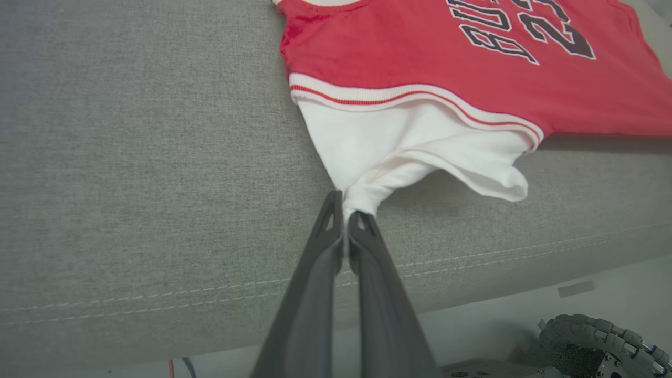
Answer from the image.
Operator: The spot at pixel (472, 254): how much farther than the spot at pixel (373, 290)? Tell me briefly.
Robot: By about 0.101 meters.
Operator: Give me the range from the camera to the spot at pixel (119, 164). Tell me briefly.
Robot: Roughly 0.128 meters from the viewpoint.
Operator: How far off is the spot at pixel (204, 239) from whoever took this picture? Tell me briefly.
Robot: 0.130 meters from the camera.
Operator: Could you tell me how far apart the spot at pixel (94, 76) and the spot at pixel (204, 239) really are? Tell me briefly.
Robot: roughly 0.112 meters
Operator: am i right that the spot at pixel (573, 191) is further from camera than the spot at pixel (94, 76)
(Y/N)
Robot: Y
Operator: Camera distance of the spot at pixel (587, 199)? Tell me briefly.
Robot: 0.194 meters.
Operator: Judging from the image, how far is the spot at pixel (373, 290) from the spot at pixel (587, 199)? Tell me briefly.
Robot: Straight line: 0.228 meters.
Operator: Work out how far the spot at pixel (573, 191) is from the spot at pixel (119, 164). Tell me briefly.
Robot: ~0.299 meters
